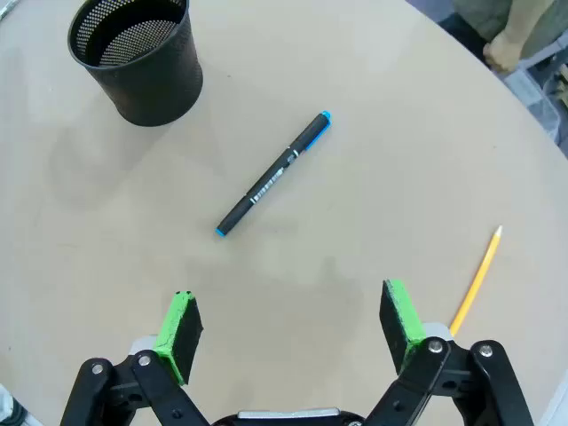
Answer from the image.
Operator: From this vantage point, how far off is the surface at [270, 11]? Give it in cm. Answer in JSON.
Robot: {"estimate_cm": 26.7}
Operator: What distance is there between the surface at [92, 266] and the surface at [189, 222]? Give it in cm. Answer in JSON.
Robot: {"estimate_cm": 9.0}
Operator: distance from the surface at [36, 63] to the surface at [270, 11]? Give it in cm. Answer in JSON.
Robot: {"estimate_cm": 24.6}
Operator: is the surface at [290, 81] nearer to camera compared to the surface at [92, 266]
Answer in JSON.
Robot: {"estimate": false}
Operator: Please tell me the depth of the surface at [189, 222] as seen from the camera. Give it in cm. Answer in JSON.
Robot: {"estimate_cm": 24.0}
Operator: what is distance of the surface at [389, 220] to the camera
Give it in cm. Answer in JSON.
Robot: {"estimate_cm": 26.3}
Operator: Measure the straight-line distance from the surface at [389, 220] to the surface at [290, 81]. Give it in cm. Answer in JSON.
Robot: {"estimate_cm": 14.7}
Operator: I'd like the distance from the camera to the surface at [36, 63]. Give it in cm. Answer in JSON.
Robot: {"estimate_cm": 23.0}
